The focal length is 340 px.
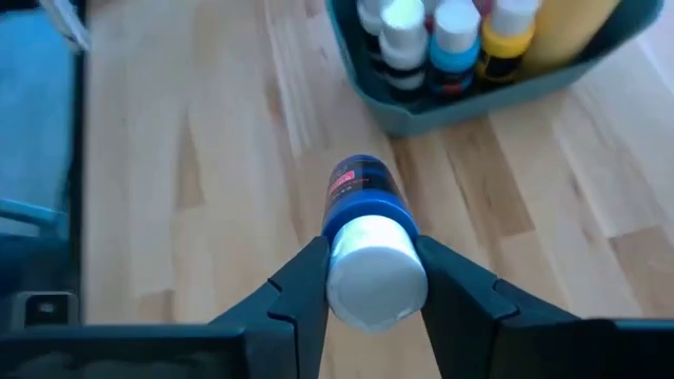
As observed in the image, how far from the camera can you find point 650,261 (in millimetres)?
239

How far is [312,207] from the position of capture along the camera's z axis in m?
0.301

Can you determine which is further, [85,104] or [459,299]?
[85,104]

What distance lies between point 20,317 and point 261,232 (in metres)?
0.199

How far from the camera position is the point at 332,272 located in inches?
3.35

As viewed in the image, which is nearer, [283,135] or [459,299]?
[459,299]

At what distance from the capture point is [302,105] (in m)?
0.332

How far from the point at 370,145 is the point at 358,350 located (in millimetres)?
169

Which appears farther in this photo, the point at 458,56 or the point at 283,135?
the point at 283,135

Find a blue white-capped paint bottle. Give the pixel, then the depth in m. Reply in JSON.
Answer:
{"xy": [362, 237], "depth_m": 0.089}

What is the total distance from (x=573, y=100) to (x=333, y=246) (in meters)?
0.281

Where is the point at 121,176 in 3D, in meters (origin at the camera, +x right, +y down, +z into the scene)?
(-0.231, -0.014, 0.351)

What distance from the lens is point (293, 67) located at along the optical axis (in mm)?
347

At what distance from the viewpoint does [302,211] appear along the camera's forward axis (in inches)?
11.87

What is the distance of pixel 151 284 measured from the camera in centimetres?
31.0

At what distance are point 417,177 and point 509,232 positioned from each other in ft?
0.272

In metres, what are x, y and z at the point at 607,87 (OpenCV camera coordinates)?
(0.218, -0.084, 0.278)

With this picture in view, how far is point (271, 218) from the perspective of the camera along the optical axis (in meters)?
0.305
